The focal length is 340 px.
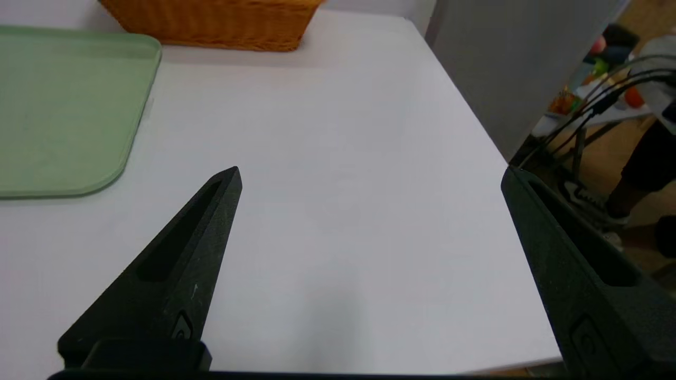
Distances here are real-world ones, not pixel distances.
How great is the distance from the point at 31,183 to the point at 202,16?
0.268 metres

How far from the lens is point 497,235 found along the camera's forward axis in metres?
0.323

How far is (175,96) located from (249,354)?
296 millimetres

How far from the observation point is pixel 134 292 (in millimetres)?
70

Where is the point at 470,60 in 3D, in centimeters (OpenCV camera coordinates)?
(35.1, -35.4, 91.9)

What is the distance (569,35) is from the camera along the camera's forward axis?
71.2 cm

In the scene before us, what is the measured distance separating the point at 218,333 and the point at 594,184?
1.806 m

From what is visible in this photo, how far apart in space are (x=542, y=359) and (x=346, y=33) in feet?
1.677

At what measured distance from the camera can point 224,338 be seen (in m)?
0.228

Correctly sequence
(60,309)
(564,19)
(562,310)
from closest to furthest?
(562,310) → (60,309) → (564,19)

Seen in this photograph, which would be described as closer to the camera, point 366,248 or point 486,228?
point 366,248

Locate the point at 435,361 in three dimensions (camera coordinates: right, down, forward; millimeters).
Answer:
(67, 119, 240)

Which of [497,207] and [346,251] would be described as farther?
[497,207]

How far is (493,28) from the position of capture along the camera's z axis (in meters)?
0.835

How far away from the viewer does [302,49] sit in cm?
49.8

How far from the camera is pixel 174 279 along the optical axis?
7.4cm

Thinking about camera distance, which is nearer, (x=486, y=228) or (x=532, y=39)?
(x=486, y=228)

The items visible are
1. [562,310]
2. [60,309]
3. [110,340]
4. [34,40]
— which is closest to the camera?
[110,340]

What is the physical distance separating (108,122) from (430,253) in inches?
13.18

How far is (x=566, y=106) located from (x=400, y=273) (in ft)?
2.886

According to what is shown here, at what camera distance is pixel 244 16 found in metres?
0.425

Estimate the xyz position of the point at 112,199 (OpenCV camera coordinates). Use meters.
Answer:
(-0.191, 0.006, 0.284)

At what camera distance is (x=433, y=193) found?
346 mm
